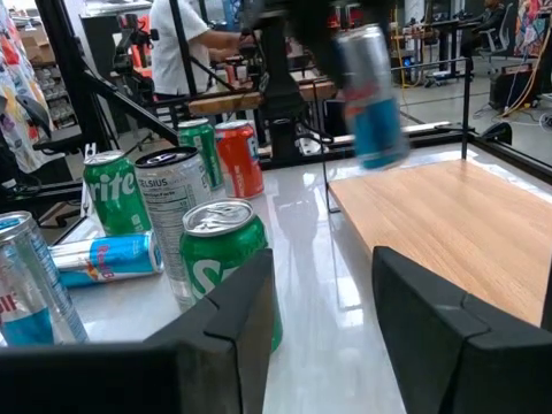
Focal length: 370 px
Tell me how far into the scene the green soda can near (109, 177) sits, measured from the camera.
48.3 cm

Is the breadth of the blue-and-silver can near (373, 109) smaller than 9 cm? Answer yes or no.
yes

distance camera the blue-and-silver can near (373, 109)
36.2 cm

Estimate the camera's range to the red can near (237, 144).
58.8 cm

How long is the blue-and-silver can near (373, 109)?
13.6 cm

